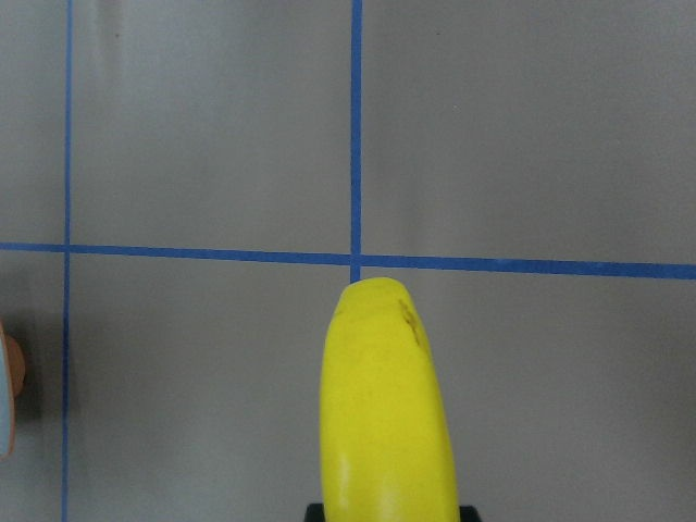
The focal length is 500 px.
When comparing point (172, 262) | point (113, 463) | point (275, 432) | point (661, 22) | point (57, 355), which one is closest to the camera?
point (661, 22)

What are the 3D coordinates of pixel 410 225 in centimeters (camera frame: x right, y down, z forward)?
(5.2, -2.8, 42.1)

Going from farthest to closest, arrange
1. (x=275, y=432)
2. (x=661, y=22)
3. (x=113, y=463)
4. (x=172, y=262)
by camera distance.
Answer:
(x=113, y=463), (x=172, y=262), (x=275, y=432), (x=661, y=22)

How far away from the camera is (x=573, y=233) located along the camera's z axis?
365 millimetres

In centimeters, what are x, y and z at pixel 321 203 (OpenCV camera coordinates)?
(-2.5, -5.1, 46.0)

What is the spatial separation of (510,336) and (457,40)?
238 millimetres

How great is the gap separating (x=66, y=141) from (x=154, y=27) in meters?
0.190

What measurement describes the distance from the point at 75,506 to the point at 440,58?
66.1 cm

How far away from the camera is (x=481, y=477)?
1.295 ft

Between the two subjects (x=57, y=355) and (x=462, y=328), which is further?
(x=57, y=355)

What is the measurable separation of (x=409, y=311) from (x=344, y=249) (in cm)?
27.9

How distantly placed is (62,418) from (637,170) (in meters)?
0.681

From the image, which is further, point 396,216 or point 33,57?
point 33,57

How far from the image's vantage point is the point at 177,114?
1.769ft

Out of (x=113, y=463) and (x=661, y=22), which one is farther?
(x=113, y=463)

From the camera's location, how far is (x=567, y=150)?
36.6 cm

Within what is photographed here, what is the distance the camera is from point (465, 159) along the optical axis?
40.0 cm

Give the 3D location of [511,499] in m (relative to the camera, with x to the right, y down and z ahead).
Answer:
(0.125, 0.185, 0.384)

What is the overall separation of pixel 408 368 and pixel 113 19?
1.990ft

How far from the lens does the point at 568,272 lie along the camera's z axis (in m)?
0.366

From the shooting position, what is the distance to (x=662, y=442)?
13.38 inches

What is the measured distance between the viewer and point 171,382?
546 millimetres

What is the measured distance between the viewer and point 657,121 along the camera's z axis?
1.118 feet
